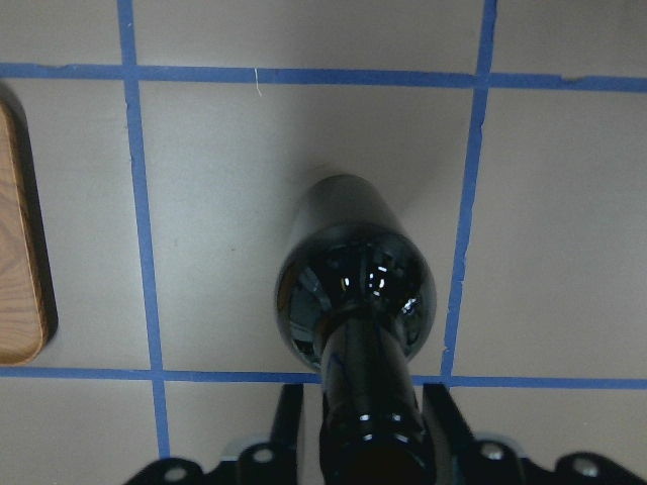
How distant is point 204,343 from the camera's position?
38.3 cm

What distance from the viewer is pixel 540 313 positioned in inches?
14.72

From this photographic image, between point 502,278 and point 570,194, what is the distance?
0.079 meters

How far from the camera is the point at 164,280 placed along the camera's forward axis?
0.366 meters

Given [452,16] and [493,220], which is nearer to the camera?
[452,16]

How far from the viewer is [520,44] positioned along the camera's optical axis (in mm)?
314

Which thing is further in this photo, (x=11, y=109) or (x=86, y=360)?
(x=86, y=360)

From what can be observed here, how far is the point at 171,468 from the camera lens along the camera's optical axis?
104mm

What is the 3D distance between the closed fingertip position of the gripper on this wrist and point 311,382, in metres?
0.243

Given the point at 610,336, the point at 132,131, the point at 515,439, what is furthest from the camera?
the point at 515,439

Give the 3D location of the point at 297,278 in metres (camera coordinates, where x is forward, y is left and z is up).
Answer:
(0.195, 0.013, -0.015)

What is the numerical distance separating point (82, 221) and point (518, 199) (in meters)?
0.327

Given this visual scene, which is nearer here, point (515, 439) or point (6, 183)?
point (6, 183)

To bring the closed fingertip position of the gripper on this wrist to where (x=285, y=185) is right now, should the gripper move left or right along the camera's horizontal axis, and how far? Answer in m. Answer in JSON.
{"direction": "left", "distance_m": 0.043}

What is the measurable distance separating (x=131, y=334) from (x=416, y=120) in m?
0.279

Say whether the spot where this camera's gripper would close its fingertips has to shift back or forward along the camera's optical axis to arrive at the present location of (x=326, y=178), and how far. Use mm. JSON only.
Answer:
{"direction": "forward", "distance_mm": 181}

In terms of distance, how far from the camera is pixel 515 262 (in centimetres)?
36.1

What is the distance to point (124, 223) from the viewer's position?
1.157 feet

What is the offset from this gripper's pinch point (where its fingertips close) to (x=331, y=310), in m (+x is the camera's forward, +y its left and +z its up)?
(0.022, 0.011, 0.032)

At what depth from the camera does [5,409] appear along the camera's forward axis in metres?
0.403

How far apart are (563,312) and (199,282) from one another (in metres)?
0.290

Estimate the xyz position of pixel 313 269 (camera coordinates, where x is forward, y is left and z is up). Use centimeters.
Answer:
(19.2, 0.6, -1.1)

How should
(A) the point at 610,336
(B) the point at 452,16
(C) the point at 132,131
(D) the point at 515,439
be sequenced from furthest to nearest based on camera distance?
(D) the point at 515,439
(A) the point at 610,336
(C) the point at 132,131
(B) the point at 452,16

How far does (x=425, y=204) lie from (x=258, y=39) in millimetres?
164

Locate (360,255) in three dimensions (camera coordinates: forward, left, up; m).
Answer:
(0.190, -0.013, -0.005)

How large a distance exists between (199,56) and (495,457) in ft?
0.987

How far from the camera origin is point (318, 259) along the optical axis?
7.63 inches
